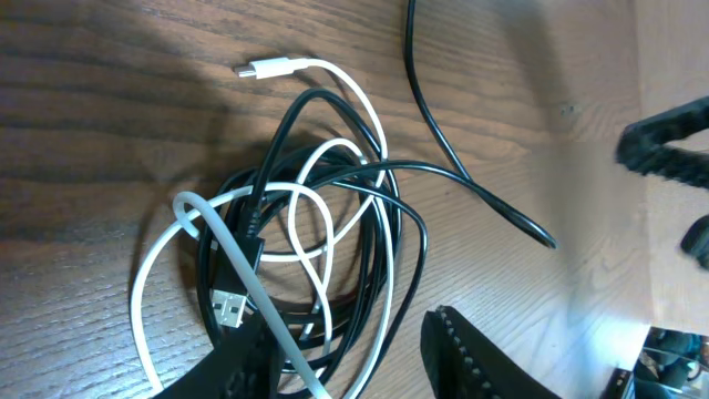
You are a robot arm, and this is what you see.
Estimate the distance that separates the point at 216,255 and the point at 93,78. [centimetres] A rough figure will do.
7 cm
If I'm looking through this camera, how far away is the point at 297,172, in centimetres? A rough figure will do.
17 cm
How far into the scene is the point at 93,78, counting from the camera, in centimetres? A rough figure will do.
12 cm
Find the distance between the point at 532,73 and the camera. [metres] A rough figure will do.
0.37 m
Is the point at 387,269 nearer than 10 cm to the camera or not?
no
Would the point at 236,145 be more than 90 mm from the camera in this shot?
yes
